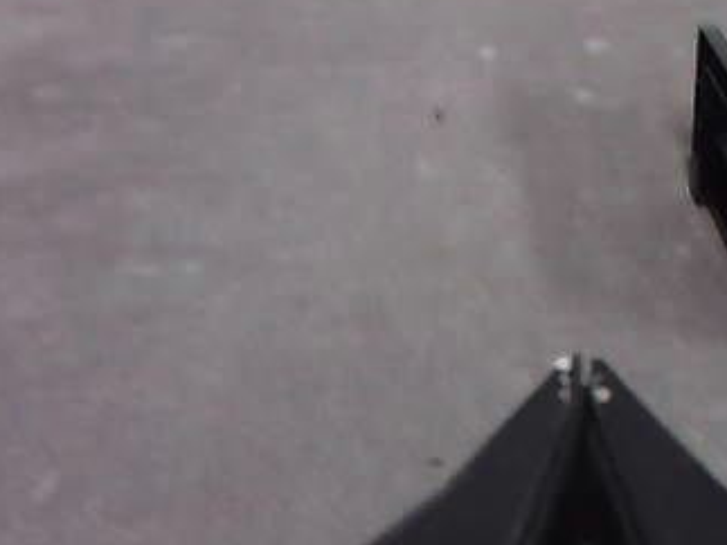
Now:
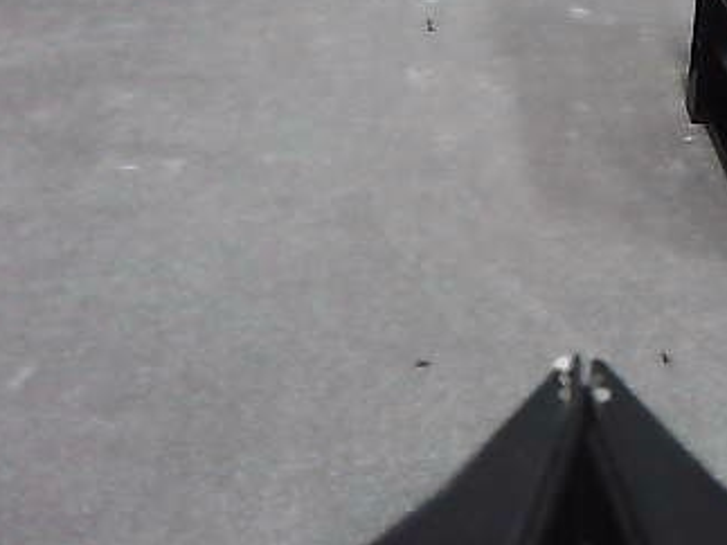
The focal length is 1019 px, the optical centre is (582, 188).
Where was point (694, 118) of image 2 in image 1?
[697, 200]
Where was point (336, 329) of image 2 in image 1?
[350, 430]
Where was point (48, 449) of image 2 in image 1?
out of view
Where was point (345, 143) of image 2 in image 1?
[357, 238]
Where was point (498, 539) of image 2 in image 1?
on the gripper
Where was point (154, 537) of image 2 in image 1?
out of view
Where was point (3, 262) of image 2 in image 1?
[26, 371]
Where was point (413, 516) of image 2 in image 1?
on the gripper
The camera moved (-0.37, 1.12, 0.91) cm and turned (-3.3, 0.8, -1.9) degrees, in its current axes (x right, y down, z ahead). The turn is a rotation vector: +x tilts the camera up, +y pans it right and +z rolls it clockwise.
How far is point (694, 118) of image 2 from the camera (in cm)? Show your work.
Match in image 1: (697, 200)
Lens distortion: small
With the camera's turn undone = (697, 200) rotated by (3.3, -0.8, 1.9) degrees = (683, 145)
Disparity in y = 145 - 118 = 27 px
Pixels from centre = 145 - 188 = -43 px
Depth = (focal length × move down - pixels from centre × move ahead) / disparity = (1019 × 1.12 - (-43) × 0.91) / 27 = (1141.28 - (-39.13)) / 27 = 1180.41 / 27 = 43.7 cm
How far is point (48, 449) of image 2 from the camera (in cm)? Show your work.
Match in image 1: out of view, so can't triangulate
Estimated depth ≈ 27.4 cm
